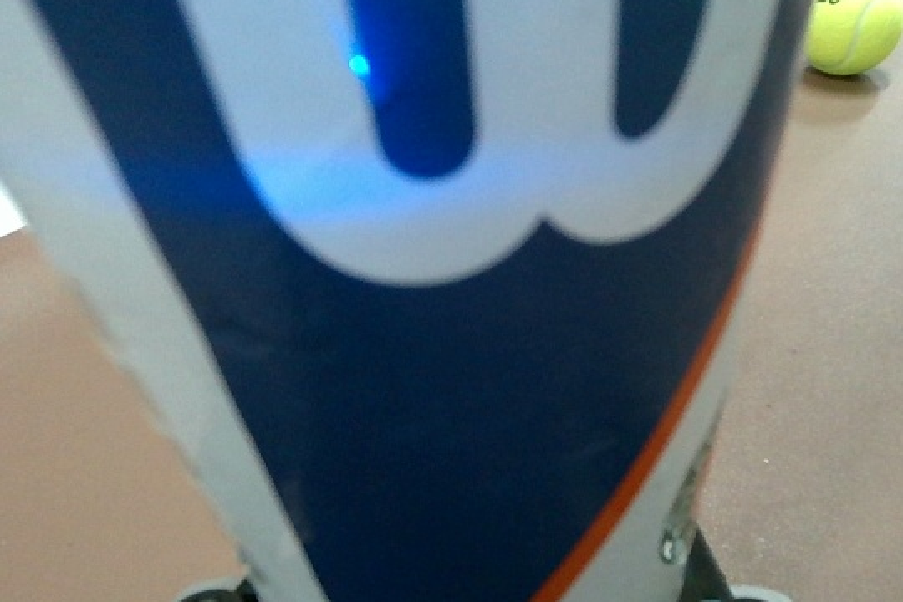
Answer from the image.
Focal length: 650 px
**Quick one: fingertip distance to the yellow tennis ball?**
42.8 centimeters

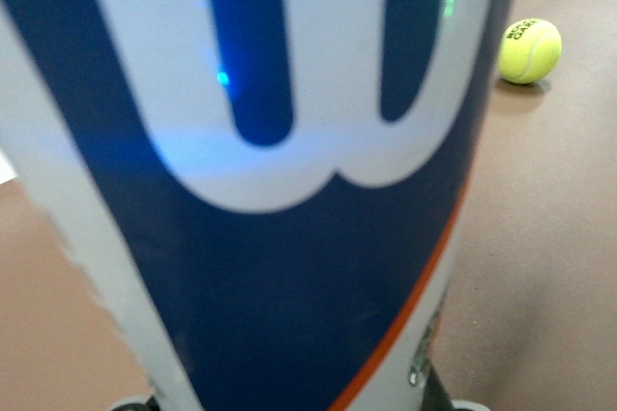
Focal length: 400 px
**Quick one: fingertip distance to the yellow tennis ball?**
42.3 centimeters

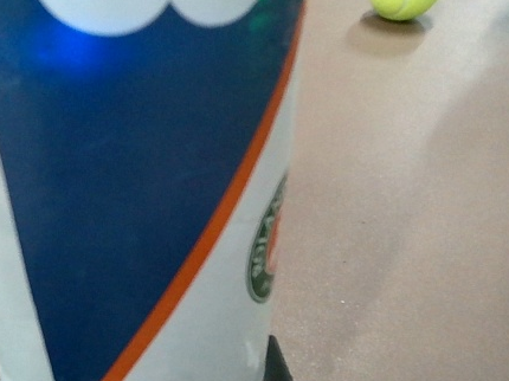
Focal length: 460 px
**Quick one: fingertip distance to the tennis ball can?**
13.0 centimeters

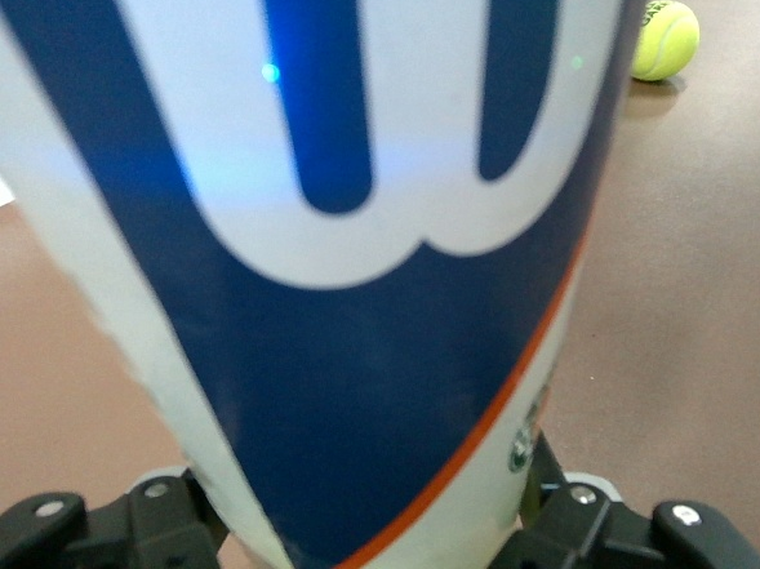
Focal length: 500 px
**Quick one: fingertip distance to the yellow tennis ball?**
42.6 centimeters

